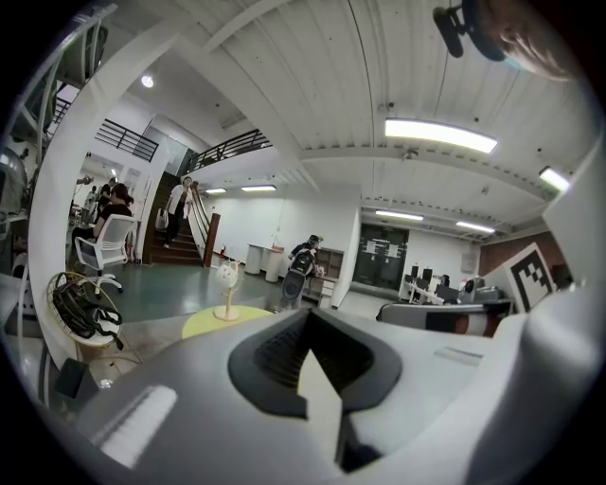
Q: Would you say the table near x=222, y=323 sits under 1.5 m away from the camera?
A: Yes
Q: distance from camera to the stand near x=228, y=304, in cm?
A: Close to 72.4 cm.
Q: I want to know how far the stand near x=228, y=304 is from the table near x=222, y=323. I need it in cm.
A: Estimated: 11.7 cm.
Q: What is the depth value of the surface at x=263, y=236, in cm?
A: 378.9 cm from the camera.
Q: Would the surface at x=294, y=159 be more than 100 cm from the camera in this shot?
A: Yes
